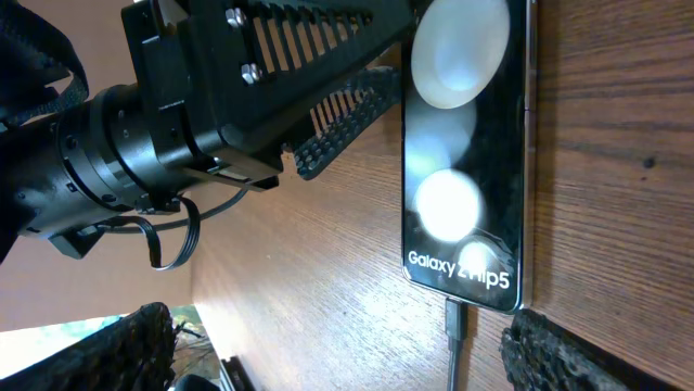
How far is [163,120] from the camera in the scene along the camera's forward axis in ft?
0.40

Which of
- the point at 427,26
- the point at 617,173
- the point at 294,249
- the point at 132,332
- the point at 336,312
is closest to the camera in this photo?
the point at 132,332

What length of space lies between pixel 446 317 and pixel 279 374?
0.26 metres

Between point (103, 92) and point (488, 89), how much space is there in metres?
0.17

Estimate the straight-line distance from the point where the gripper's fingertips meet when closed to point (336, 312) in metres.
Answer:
0.18

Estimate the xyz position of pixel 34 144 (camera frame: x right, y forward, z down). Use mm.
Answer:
(-138, 155, -22)

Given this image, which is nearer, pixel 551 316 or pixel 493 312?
pixel 551 316

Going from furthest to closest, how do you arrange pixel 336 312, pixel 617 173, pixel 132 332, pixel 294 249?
pixel 294 249, pixel 336 312, pixel 617 173, pixel 132 332

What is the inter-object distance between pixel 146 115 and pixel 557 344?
0.457 feet

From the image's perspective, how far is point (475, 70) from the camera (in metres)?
0.15

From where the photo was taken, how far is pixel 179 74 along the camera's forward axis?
0.398ft

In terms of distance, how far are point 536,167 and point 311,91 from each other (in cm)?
9.3

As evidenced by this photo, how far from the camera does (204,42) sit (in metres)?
0.12

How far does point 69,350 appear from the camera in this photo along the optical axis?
2.63 inches

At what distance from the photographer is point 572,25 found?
127 mm

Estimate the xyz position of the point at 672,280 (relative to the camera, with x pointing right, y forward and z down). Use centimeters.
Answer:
(10.0, 10.6, 2.6)

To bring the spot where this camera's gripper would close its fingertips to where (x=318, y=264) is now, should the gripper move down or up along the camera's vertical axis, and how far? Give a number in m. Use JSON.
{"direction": "down", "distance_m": 0.023}

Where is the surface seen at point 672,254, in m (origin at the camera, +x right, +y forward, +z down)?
(0.100, 0.106, 0.018)

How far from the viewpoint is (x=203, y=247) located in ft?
2.20

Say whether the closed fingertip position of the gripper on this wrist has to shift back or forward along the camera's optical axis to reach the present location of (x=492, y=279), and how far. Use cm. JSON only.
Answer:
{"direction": "forward", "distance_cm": 5.5}

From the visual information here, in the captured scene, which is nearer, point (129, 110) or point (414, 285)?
point (129, 110)

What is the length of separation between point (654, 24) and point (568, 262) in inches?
3.22

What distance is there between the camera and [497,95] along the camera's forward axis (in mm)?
146

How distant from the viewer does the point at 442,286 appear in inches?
6.74

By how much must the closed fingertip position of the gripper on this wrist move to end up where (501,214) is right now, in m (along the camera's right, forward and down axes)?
(0.066, 0.051, -0.026)

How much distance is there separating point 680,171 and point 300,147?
0.17m

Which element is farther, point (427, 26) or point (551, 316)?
point (427, 26)
